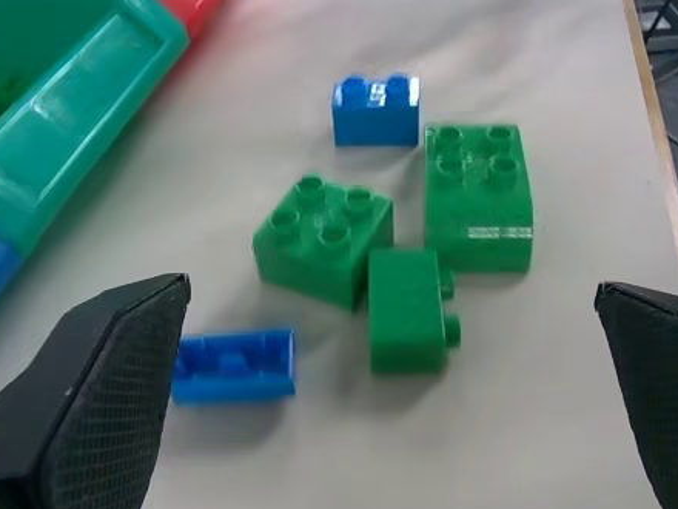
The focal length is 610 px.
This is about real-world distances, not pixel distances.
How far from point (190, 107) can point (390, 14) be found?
11.4 centimetres

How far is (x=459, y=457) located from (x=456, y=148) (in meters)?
0.103

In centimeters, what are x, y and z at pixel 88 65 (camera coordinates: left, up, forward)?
(8.9, 6.7, 21.8)

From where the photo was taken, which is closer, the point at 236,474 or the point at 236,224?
the point at 236,474

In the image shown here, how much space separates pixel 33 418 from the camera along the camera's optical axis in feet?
0.200

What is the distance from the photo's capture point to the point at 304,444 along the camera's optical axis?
15.4cm

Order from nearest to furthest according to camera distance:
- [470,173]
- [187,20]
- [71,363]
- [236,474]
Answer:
[71,363], [236,474], [470,173], [187,20]

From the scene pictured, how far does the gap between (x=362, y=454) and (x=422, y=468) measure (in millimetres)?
15

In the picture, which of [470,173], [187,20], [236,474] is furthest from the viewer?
[187,20]

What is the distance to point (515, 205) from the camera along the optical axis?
0.183 meters

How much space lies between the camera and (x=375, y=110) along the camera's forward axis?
0.226 metres

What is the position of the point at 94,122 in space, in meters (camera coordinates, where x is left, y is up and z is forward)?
(0.084, 0.046, 0.211)

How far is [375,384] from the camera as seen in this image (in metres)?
0.163

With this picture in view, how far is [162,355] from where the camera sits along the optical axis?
90 mm

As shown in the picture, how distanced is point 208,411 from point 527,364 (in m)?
0.087

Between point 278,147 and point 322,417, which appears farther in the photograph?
point 278,147

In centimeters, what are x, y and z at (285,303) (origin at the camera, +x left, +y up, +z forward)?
(1.6, -1.5, 18.7)

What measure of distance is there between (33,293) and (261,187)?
0.279 ft

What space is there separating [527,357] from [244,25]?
0.761 ft

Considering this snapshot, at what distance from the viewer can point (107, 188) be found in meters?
0.233

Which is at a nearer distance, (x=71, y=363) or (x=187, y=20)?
(x=71, y=363)

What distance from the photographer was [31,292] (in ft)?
0.659

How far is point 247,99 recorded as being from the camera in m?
0.267
